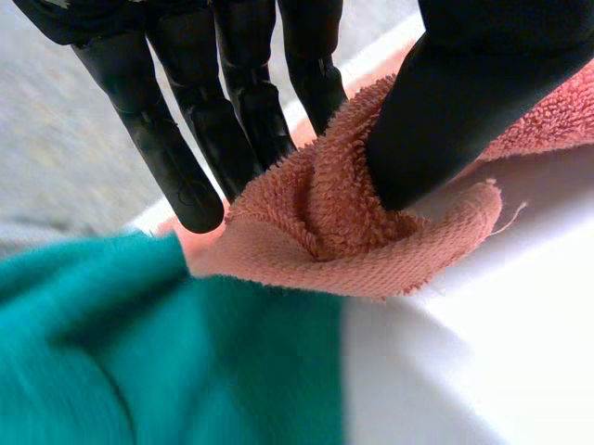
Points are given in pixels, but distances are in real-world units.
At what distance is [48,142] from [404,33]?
599 millimetres

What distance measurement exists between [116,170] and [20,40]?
198mm

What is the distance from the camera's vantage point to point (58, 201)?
1.769 feet

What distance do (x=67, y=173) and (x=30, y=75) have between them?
0.137m

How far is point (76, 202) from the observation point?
551mm

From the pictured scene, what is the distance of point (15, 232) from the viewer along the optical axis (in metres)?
0.524

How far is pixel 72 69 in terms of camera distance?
0.508 m

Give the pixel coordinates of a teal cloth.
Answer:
(140, 352)

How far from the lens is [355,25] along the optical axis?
27.08 inches

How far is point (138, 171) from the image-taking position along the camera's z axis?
0.579m

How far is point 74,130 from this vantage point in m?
0.527

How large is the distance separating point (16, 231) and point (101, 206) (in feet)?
0.385

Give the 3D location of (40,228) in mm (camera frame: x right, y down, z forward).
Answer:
(-383, 4, 537)

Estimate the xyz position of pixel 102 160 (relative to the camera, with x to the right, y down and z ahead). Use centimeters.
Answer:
(-29.8, -9.9, 55.2)

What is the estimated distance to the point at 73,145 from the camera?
530 mm
